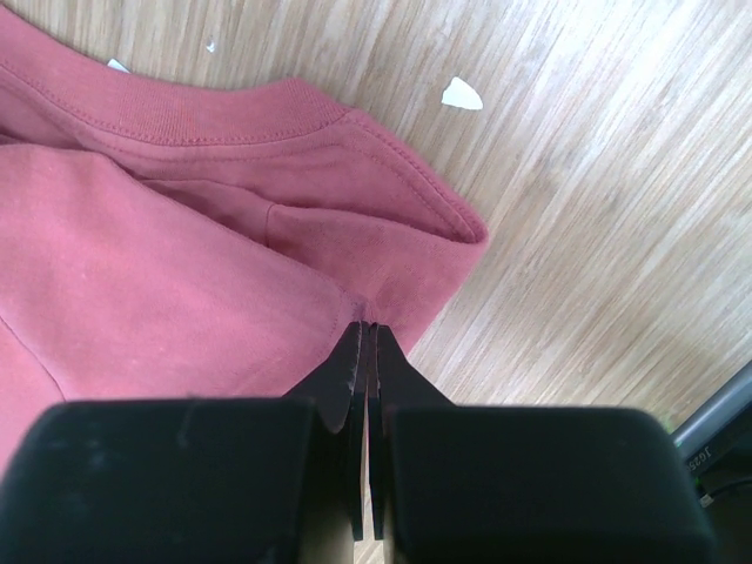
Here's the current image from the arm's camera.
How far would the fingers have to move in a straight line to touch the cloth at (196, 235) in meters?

I'd put it at 0.080 metres.

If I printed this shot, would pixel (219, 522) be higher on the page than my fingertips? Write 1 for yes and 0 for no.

0.

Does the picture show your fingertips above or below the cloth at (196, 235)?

In the picture, the fingertips are below the cloth at (196, 235).

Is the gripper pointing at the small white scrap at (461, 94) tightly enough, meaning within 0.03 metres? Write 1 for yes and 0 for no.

0

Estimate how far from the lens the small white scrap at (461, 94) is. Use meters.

Somewhere near 0.156 metres.

